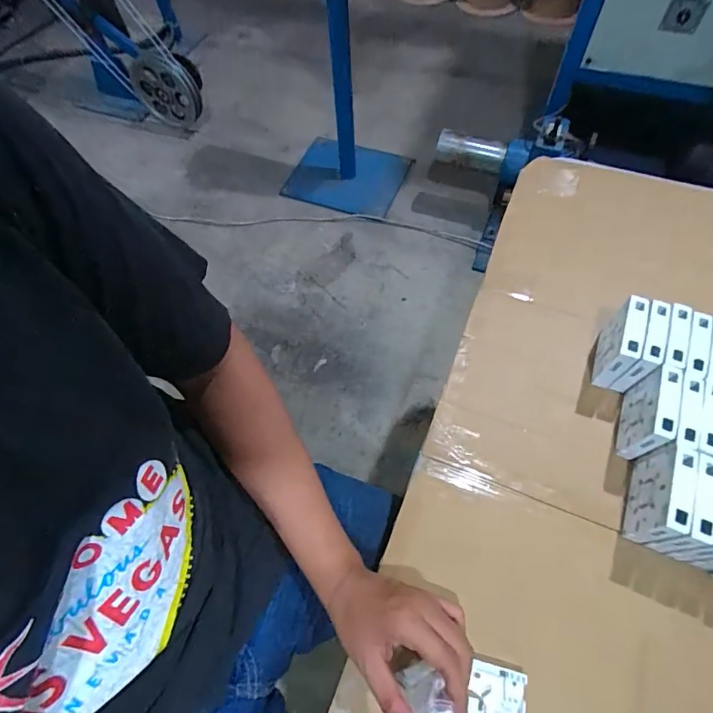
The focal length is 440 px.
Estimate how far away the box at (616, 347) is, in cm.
54.8
